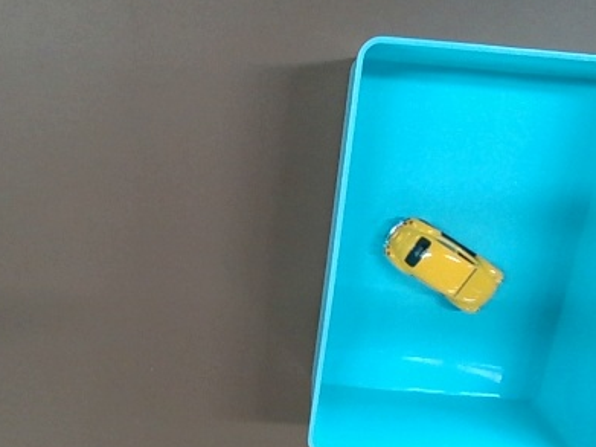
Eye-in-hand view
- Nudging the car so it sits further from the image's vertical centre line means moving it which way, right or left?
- right
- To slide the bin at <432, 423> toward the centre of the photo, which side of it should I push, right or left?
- right
